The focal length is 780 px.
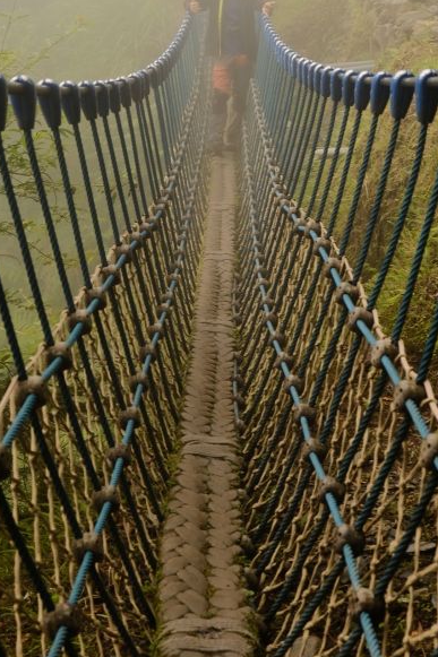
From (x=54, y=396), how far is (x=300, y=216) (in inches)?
41.4

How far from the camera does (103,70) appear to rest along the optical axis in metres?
11.3

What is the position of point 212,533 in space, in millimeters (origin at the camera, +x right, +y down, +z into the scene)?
(-18, 562, 2150)

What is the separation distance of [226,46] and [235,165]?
994 millimetres

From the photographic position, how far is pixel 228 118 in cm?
668

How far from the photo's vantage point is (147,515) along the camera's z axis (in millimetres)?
2162

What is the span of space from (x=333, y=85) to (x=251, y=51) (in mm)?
4279

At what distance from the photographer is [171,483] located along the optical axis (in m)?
2.37

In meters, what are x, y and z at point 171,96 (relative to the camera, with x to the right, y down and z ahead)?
(-0.31, -1.54, 5.09)

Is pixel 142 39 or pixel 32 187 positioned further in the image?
pixel 142 39

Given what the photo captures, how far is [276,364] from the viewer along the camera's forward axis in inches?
93.6

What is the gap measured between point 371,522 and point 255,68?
16.7 feet

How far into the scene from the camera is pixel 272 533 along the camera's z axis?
2079 millimetres

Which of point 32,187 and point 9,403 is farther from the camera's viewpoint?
point 32,187

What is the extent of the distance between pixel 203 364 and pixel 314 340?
1.05m

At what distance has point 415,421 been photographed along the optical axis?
1207mm

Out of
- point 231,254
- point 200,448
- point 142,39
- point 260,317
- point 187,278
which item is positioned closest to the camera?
point 200,448

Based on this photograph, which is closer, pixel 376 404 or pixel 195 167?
pixel 376 404

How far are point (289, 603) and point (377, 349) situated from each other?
75cm

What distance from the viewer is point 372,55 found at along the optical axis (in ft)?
22.3

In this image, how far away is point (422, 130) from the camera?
131 cm

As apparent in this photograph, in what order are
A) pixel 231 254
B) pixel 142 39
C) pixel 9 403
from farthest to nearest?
pixel 142 39
pixel 231 254
pixel 9 403

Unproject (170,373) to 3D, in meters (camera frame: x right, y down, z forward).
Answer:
(-0.18, 0.17, 2.89)
